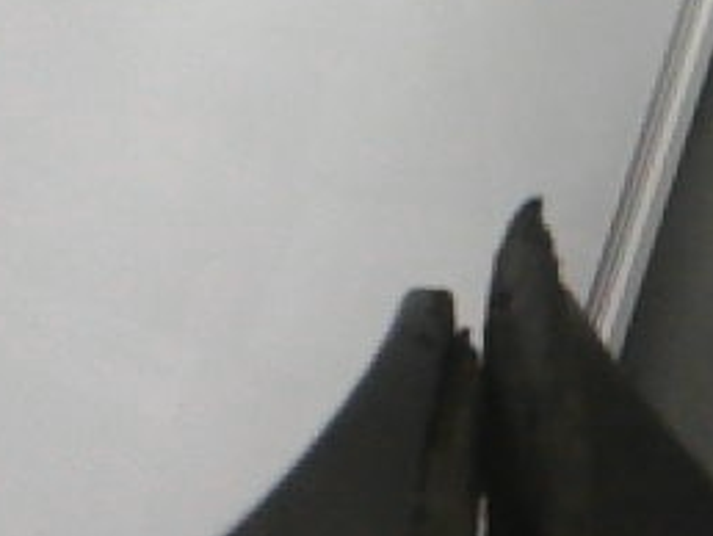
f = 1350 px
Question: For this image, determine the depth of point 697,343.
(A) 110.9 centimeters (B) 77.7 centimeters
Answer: A

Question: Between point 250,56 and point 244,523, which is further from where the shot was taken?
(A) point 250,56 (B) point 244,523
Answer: A

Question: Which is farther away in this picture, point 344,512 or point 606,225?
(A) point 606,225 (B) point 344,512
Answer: A

